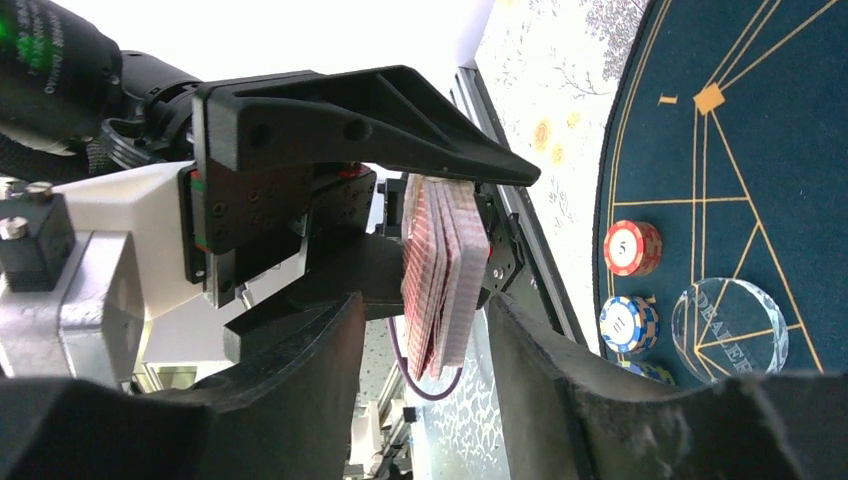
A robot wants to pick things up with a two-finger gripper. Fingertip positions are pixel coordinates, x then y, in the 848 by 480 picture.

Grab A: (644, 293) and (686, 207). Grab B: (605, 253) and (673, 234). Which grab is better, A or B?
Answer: B

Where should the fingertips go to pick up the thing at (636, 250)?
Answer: [[637, 211], [644, 285]]

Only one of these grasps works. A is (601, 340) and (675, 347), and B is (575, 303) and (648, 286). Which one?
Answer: A

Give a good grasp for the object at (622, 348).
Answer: [[598, 322], [678, 328]]

